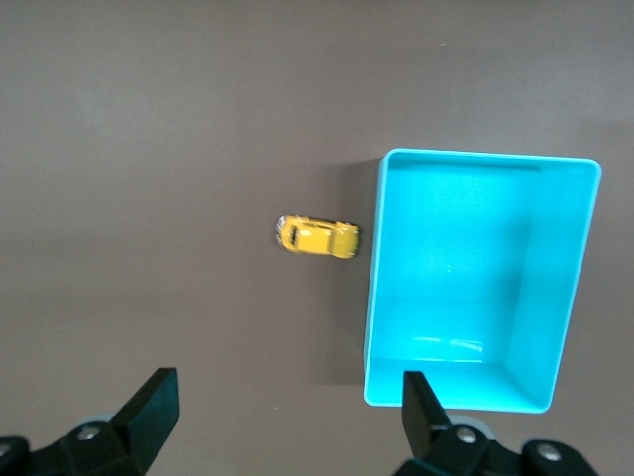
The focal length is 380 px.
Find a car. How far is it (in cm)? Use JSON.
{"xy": [317, 238], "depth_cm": 51.1}
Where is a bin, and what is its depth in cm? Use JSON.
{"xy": [374, 278], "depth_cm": 47.4}
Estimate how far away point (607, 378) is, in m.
0.58
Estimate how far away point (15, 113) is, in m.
0.51
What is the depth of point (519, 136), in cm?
51.0
